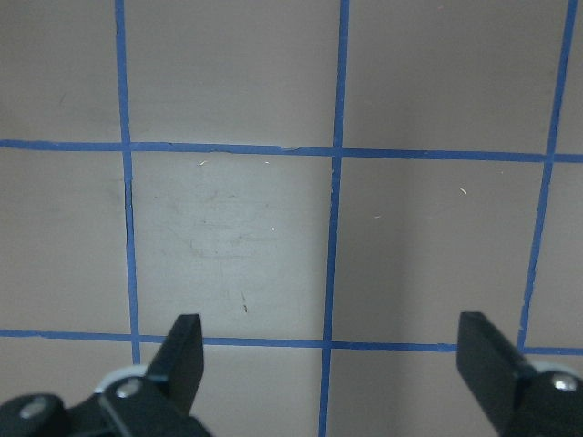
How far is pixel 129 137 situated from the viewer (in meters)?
0.480

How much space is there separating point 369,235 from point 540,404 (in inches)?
15.90

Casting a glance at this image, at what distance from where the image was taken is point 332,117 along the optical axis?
0.474 meters

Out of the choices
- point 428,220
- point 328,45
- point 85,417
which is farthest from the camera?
point 428,220

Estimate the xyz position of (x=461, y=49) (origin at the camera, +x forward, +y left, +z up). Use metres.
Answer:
(0.462, -0.183, 0.187)

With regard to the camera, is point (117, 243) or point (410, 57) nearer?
point (410, 57)

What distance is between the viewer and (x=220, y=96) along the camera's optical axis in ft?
1.545

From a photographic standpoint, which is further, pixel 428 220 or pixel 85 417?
pixel 428 220

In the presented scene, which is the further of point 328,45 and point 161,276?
point 161,276

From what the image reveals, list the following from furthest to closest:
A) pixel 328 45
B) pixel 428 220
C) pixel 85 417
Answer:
pixel 428 220
pixel 328 45
pixel 85 417

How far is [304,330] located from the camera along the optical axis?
51.8 cm

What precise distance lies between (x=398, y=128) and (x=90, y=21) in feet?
1.175

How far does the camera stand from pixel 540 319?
20.10 inches

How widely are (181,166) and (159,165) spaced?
25mm

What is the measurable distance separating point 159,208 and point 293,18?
26.0 centimetres

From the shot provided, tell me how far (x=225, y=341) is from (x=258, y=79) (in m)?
0.314

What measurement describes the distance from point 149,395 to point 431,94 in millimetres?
455

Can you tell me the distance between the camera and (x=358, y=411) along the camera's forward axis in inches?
21.00

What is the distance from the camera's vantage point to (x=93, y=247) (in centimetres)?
50.2

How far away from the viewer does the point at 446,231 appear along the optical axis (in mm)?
495

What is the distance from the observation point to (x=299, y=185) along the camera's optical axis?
0.487m

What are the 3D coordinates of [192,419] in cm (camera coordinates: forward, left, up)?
(8.7, 2.1, -4.1)

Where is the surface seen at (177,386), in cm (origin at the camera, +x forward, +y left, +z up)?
(11.1, 3.1, -4.4)
